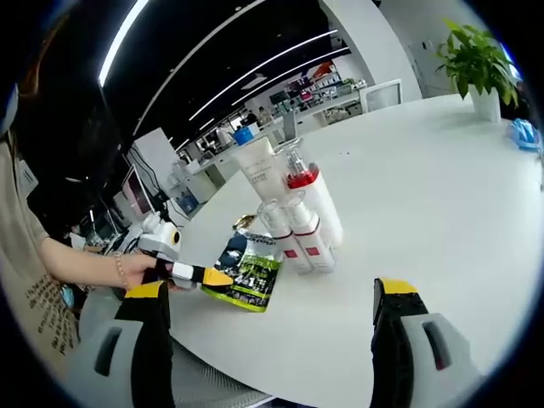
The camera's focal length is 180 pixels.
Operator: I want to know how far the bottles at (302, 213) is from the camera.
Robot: 0.19 meters
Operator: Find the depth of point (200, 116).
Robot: 4.92 meters
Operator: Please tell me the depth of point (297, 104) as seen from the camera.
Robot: 4.48 meters
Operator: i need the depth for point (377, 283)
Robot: 0.09 meters
